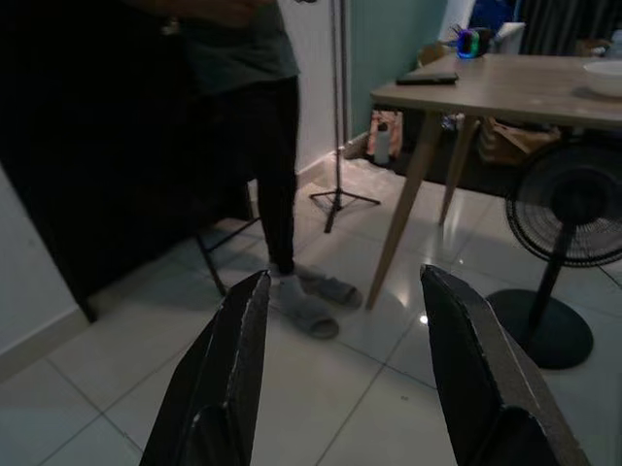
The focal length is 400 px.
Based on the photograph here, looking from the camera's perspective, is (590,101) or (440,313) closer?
(440,313)

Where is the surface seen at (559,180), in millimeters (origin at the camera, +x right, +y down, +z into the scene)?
(589, -125, 968)

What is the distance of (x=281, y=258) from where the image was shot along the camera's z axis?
1273 mm

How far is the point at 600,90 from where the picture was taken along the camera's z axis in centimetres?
82.0

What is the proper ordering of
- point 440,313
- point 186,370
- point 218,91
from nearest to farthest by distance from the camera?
1. point 186,370
2. point 440,313
3. point 218,91

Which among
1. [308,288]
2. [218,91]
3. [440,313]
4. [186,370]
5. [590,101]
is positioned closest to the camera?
[186,370]

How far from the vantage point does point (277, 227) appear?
1.207m

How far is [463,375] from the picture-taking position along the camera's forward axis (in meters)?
0.078

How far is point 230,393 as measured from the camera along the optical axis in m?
0.070

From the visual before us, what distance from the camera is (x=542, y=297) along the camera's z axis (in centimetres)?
111.5

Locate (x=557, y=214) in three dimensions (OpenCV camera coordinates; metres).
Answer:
(0.591, -0.044, 0.978)

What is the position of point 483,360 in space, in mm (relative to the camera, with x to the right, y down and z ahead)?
(31, 23, 73)

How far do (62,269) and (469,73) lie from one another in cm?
123.6

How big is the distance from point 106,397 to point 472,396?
118.9 cm

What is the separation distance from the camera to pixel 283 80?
3.541ft

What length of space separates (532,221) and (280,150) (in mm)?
676

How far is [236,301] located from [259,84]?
39.93 inches

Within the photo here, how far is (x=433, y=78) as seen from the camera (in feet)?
3.185

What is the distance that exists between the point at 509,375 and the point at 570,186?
1.065 meters

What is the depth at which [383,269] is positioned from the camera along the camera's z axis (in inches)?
47.00

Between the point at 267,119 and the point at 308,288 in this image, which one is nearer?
the point at 267,119

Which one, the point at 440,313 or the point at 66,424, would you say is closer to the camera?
the point at 440,313

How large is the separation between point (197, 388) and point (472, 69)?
1181 millimetres
